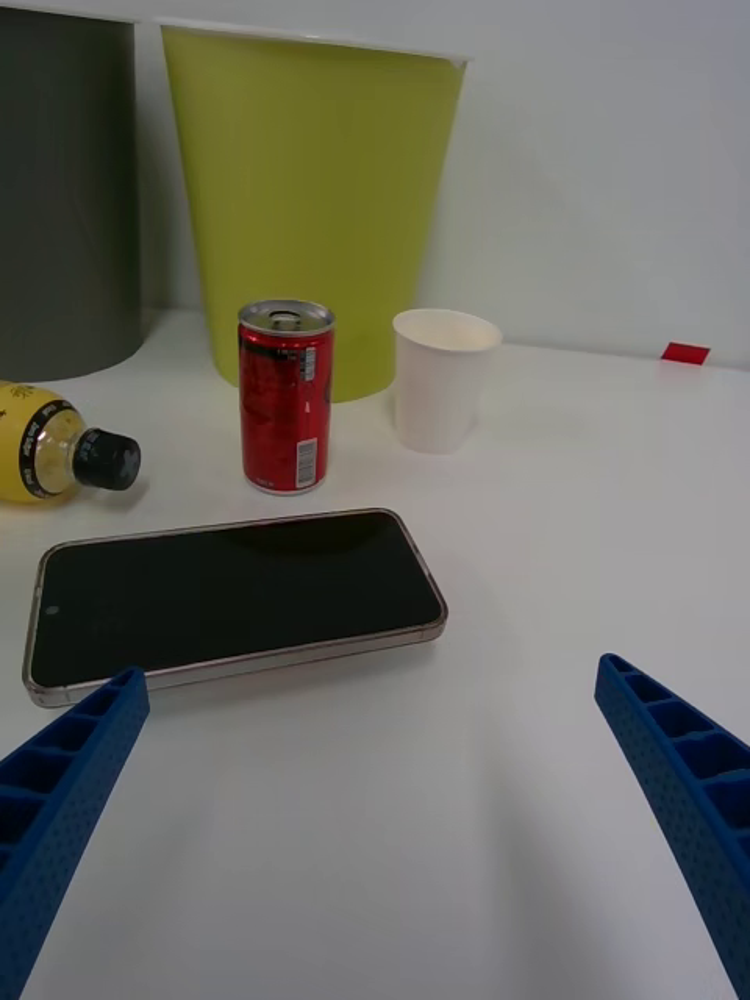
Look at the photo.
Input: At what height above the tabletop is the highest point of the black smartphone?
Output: Its top is 38mm up.
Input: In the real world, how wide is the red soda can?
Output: The red soda can: about 50mm.
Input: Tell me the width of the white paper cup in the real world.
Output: Something like 56mm.
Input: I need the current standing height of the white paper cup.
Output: It stands 82mm high.
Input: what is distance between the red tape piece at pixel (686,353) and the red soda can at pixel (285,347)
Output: 478mm
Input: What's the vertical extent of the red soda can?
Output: It stands 104mm high.
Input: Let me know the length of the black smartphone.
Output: My estimate is 167mm.
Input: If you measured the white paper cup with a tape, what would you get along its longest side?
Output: close to 99mm
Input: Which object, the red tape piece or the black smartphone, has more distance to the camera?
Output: The red tape piece is more distant.
